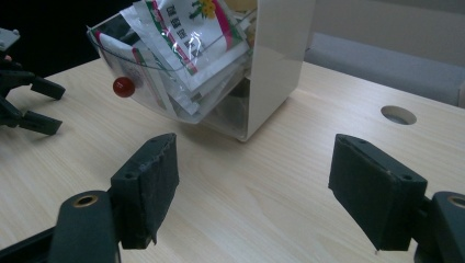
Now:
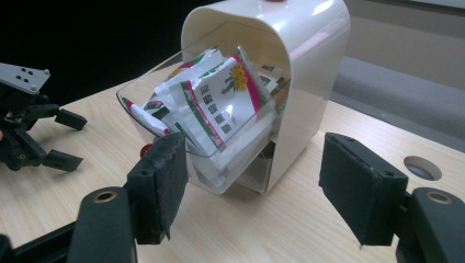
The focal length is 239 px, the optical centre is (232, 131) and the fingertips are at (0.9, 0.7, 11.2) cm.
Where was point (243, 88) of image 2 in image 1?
[211, 15]
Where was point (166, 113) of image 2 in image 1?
[136, 40]
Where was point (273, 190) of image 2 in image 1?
[254, 139]
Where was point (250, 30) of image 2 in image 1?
out of view
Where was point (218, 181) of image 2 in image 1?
[192, 108]
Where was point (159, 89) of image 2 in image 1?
[126, 12]
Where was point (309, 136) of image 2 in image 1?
[288, 89]
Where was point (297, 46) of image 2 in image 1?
out of view
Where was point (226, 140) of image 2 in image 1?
[197, 64]
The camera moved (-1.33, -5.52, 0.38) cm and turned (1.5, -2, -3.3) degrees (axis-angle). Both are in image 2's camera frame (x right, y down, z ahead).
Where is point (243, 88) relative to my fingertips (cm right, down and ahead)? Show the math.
In image 1: (211, 15)
Lens distortion: small
Without the rotation = (211, 15) rotated by (-1.5, 2, 3.3) degrees = (226, 22)
Parallax in y = 22 − 88 = -66 px
Pixels from centre = 22 − 131 = -109 px
Depth = (focal length × move down − pixels from centre × move ahead) ÷ parallax = (239 × (-5.52) − (-109) × 0.38) ÷ (-66) = (-1319.28 − (-41.42)) ÷ (-66) = -1277.86 ÷ (-66) = 19.4 cm
Right of the camera = (x − centre x) × depth ÷ focal length = (243 − 232) × 19.4 ÷ 239 = 0.9 cm
Down from the camera = (y − centre y) × depth ÷ focal length = (88 − 131) × 19.4 ÷ 239 = -3.5 cm
From the fingertips = (right, down, depth) − fingertips = (0.9, -3.5, 19.4) − (0.9, 0.7, 11.2) = (0.0, -4.2, 8.2) cm
Between the fingers? no
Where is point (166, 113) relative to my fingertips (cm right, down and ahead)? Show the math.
In image 1: (136, 40)
Lens distortion: small
Without the rotation = (136, 40) rotated by (-1.5, 2, 3.3) degrees = (151, 43)
Parallax in y = 43 − 113 = -70 px
Pixels from centre = 43 − 131 = -88 px
Depth = (focal length × move down − pixels from centre × move ahead) ÷ parallax = (239 × (-5.52) − (-88) × 0.38) ÷ (-70) = (-1319.28 − (-33.44)) ÷ (-70) = -1285.84 ÷ (-70) = 18.4 cm
Right of the camera = (x − centre x) × depth ÷ focal length = (166 − 232) × 18.4 ÷ 239 = -5.1 cm
Down from the camera = (y − centre y) × depth ÷ focal length = (113 − 131) × 18.4 ÷ 239 = -1.4 cm
From the fingertips = (right, down, depth) − fingertips = (-5.1, -1.4, 18.4) − (0.9, 0.7, 11.2) = (-6.0, -2.1, 7.2) cm
Between the fingers? no
